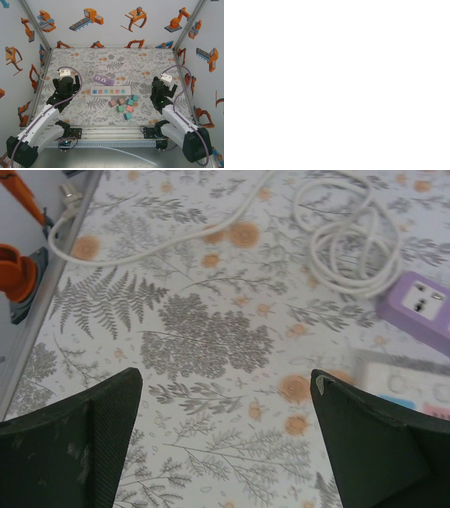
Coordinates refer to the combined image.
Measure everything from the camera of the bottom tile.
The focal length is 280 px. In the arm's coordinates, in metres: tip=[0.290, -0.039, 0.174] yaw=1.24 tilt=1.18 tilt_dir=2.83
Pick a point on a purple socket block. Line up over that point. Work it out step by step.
Purple socket block: pixel (418, 307)
Going straight down, the gripper lands at: (234, 402)
Error right in the image ≈ 0.193 m
Error up in the image ≈ 0.092 m
Image right, in the arm's axes = (cos(yaw), sin(yaw)) = (cos(1.24), sin(1.24)) = (0.325, 0.946)
Image up, in the arm's axes = (-sin(yaw), cos(yaw)) = (-0.946, 0.325)
Move = error right * image right + error up * image up = 0.193 * (0.325, 0.946) + 0.092 * (-0.946, 0.325) = (-0.024, 0.212) m
Target = tip + move = (0.290, -0.039) + (-0.024, 0.212) = (0.266, 0.173) m
Distance to move = sqrt((-0.024)^2 + 0.212^2) = 0.213 m
Already lined up (within 0.02 m)? 0.213 >= 0.02, so no
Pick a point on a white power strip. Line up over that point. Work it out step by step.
White power strip: pixel (404, 382)
Going straight down, the gripper lands at: (234, 402)
Error right in the image ≈ 0.167 m
Error up in the image ≈ 0.015 m
Image right, in the arm's axes = (cos(yaw), sin(yaw)) = (cos(1.24), sin(1.24)) = (0.325, 0.946)
Image up, in the arm's axes = (-sin(yaw), cos(yaw)) = (-0.946, 0.325)
Move = error right * image right + error up * image up = 0.167 * (0.325, 0.946) + 0.015 * (-0.946, 0.325) = (0.040, 0.163) m
Target = tip + move = (0.290, -0.039) + (0.040, 0.163) = (0.330, 0.124) m
Distance to move = sqrt(0.040^2 + 0.163^2) = 0.168 m
Already lined up (within 0.02 m)? 0.168 >= 0.02, so no
